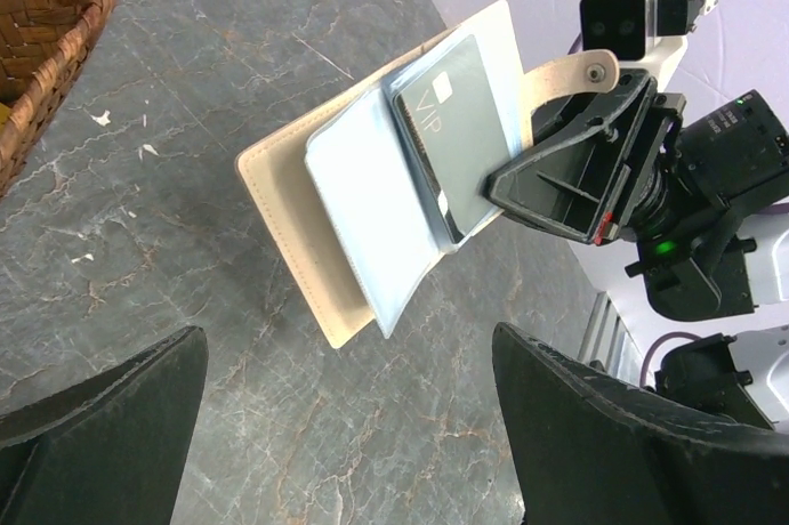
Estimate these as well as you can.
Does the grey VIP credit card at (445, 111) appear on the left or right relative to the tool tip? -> right
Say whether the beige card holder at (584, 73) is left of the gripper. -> No
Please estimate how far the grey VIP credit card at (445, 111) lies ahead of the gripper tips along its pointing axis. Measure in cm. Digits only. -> 11.6
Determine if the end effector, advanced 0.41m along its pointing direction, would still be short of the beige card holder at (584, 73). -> No
